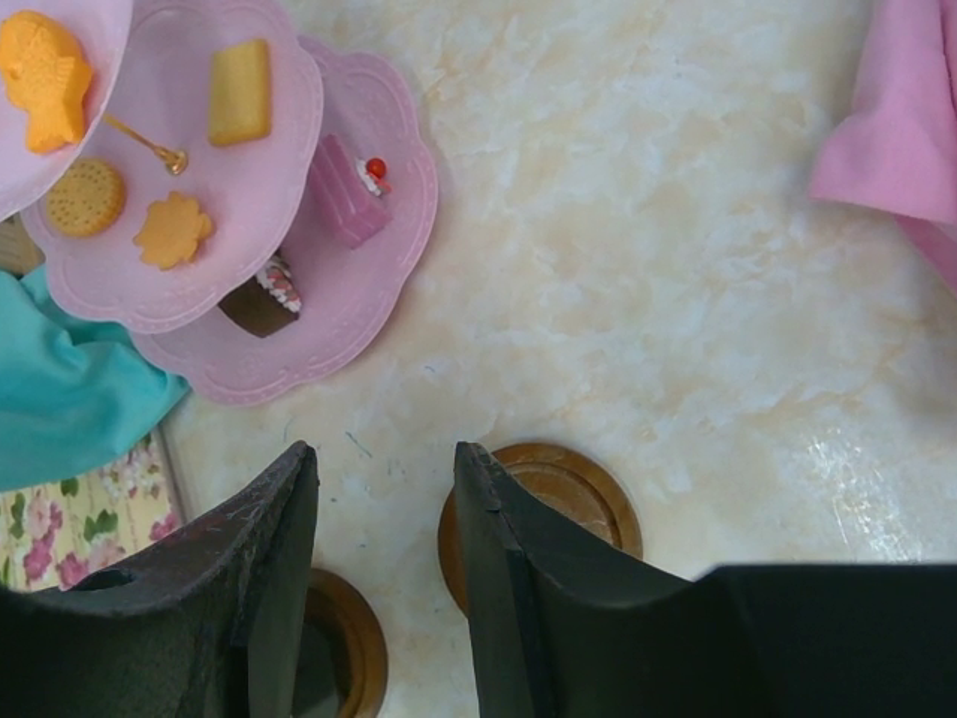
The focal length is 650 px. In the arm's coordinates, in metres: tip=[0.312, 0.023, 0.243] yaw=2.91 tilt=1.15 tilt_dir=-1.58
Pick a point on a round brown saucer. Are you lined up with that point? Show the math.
Round brown saucer: pixel (561, 477)
Going straight down, the gripper lands at: (573, 489)
Offset right in the picture ~ -0.007 m
Offset up in the picture ~ 0.007 m
Picture right, in the arm's axes = (cos(yaw), sin(yaw)) = (cos(2.91), sin(2.91)) = (-0.973, 0.230)
Picture up, in the arm's axes = (-sin(yaw), cos(yaw)) = (-0.230, -0.973)
Move = offset right * picture right + offset up * picture up = -0.007 * (-0.973, 0.230) + 0.007 * (-0.230, -0.973) = (0.005, -0.008) m
Goal = tip + move = (0.312, 0.023) + (0.005, -0.008) = (0.317, 0.015) m
Length of the move = sqrt(0.005**2 + (-0.008)**2) = 0.009 m
Lined up (within 0.02 m)? 0.009 < 0.02, so yes
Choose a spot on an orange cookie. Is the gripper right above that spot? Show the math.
Orange cookie: pixel (178, 225)
Going straight down, the gripper lands at: (573, 489)
Offset right in the picture ~ -0.178 m
Offset up in the picture ~ 0.136 m
Picture right, in the arm's axes = (cos(yaw), sin(yaw)) = (cos(2.91), sin(2.91)) = (-0.973, 0.230)
Picture up, in the arm's axes = (-sin(yaw), cos(yaw)) = (-0.230, -0.973)
Move = offset right * picture right + offset up * picture up = -0.178 * (-0.973, 0.230) + 0.136 * (-0.230, -0.973) = (0.142, -0.173) m
Goal = tip + move = (0.312, 0.023) + (0.142, -0.173) = (0.454, -0.150) m
Length of the move = sqrt(0.142**2 + (-0.173)**2) = 0.224 m
Lined up (within 0.02 m)? 0.224 >= 0.02, so no
